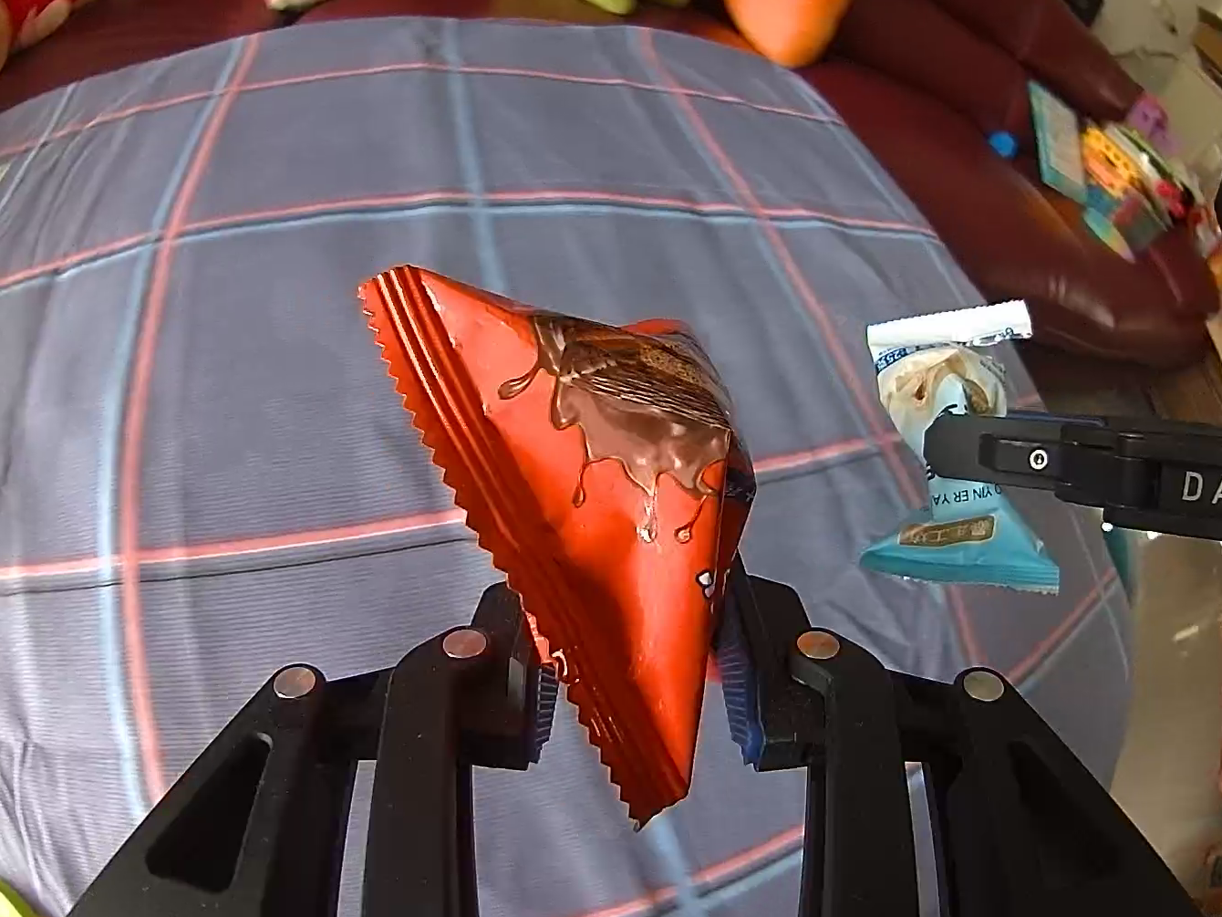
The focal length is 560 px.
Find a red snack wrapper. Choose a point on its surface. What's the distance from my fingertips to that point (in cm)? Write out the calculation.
Where the fingertips would meet: pixel (633, 548), depth ~ 13.1 cm
Red snack wrapper: pixel (587, 448), depth ~ 7.9 cm
Forward = object depth - fingertip depth = 7.9 - 13.1 = -5.2 cm
Right of the fingertips ~ -0.6 cm
Down from the fingertips ~ -2.8 cm
Total distance = sqrt(forward**2 + right**2 + down**2) = sqrt((-5.2)**2 + (-0.6)**2 + (-2.8)**2) = 5.9 cm
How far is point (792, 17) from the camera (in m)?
0.68
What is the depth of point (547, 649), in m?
0.07
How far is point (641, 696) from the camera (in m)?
0.07
